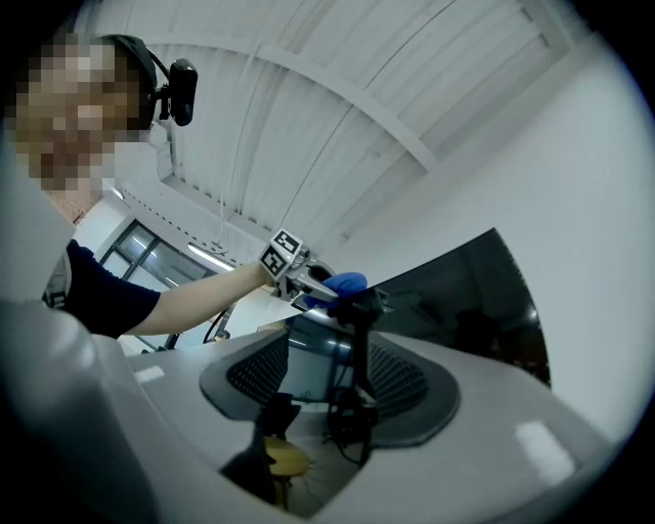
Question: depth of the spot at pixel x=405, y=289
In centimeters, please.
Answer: 20.6 cm

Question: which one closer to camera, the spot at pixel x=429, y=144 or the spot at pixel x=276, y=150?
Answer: the spot at pixel x=429, y=144

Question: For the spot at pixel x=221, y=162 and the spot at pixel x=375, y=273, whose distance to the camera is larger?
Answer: the spot at pixel x=221, y=162

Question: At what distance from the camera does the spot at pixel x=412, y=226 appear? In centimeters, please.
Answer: 86.6 cm

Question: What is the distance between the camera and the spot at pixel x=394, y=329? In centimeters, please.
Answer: 18.8 cm

